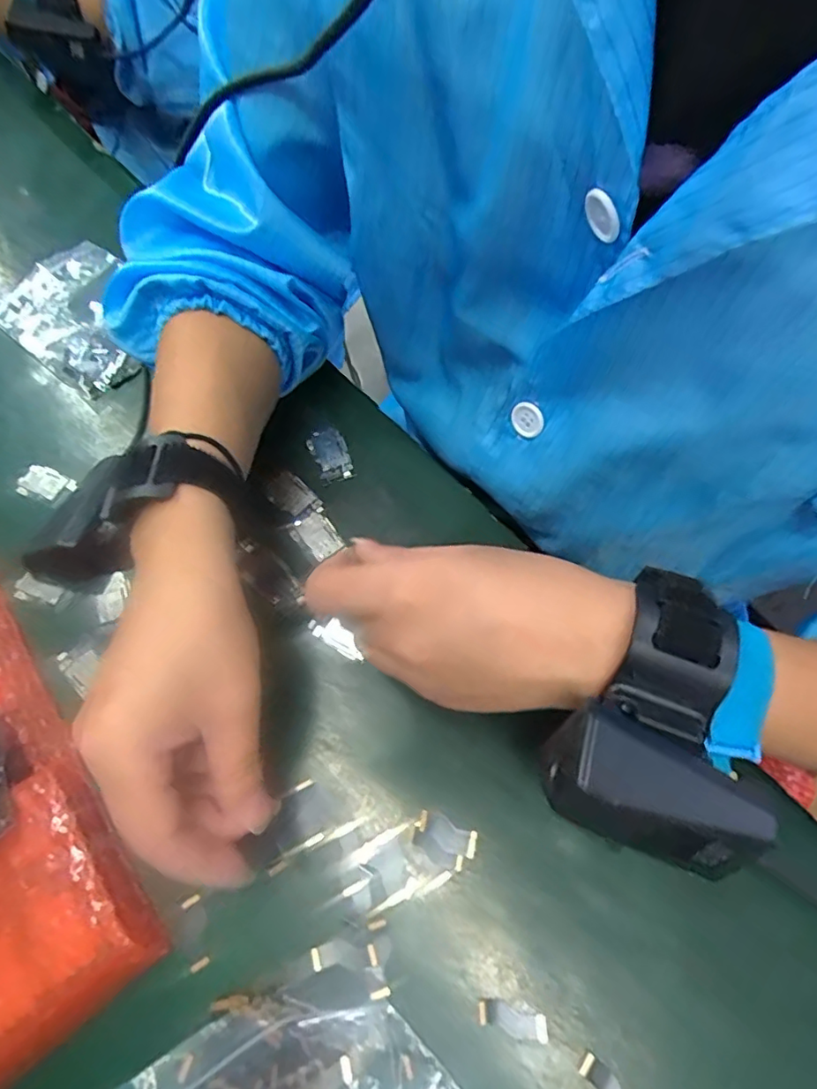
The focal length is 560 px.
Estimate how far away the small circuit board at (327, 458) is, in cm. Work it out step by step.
Edges: (320, 428), (338, 481)
Actual span ≈ 3.4 cm
Span in the image = √((338 − 320)² + (481 − 428)²) = 56 px
Depth = focal length × actual span ÷ span in the image = 560 × 3.4 ÷ 56 = 34.0 cm
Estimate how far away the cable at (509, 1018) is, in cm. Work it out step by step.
Edges: (477, 1009), (548, 1033)
Actual span ≈ 3.0 cm
Span in the image = √((548 − 477)² + (1033 − 1009)²) = 75 px
Depth = focal length × actual span ÷ span in the image = 560 × 3.0 ÷ 75 = 22.4 cm
